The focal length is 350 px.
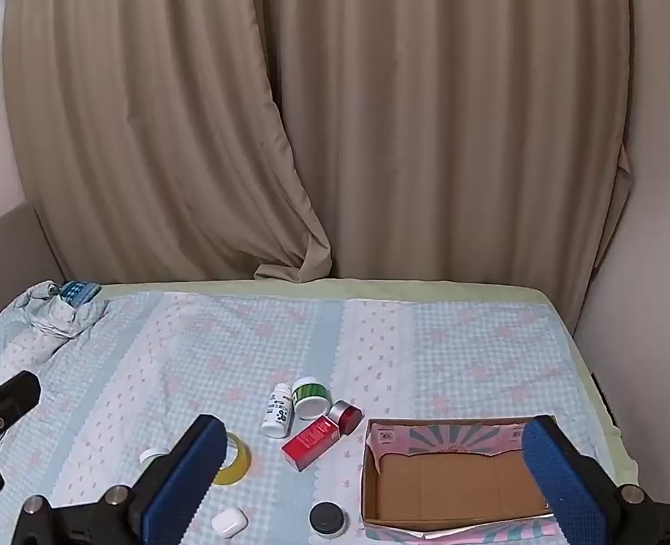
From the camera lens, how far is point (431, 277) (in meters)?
1.030

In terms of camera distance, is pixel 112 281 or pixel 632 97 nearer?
pixel 632 97

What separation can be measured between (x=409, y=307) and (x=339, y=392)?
1.021 feet

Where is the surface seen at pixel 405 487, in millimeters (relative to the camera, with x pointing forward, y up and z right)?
(488, -351, 111)

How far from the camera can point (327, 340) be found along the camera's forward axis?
0.817m

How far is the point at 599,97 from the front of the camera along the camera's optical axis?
615mm

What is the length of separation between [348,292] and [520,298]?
0.496 m

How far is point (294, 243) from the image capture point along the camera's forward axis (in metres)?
1.026

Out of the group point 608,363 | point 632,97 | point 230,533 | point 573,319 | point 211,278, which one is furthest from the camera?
point 211,278

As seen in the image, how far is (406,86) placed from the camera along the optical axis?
29.69 inches

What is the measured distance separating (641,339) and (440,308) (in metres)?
0.555

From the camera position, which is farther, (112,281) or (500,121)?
(112,281)

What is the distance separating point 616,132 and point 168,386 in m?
1.275

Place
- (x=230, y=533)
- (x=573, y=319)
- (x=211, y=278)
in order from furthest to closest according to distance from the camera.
(x=211, y=278) > (x=573, y=319) > (x=230, y=533)

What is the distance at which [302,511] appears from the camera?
18.72 inches

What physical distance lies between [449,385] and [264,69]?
0.864 metres

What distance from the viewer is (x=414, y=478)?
0.499m

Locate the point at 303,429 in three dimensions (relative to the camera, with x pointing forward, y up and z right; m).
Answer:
(0.580, -0.278, -0.061)

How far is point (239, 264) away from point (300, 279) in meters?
0.251

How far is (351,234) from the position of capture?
3.286ft

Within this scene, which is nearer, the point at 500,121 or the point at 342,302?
the point at 500,121

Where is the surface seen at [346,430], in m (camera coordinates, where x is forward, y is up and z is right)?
(0.594, -0.288, 0.017)

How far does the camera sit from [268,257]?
42.55 inches
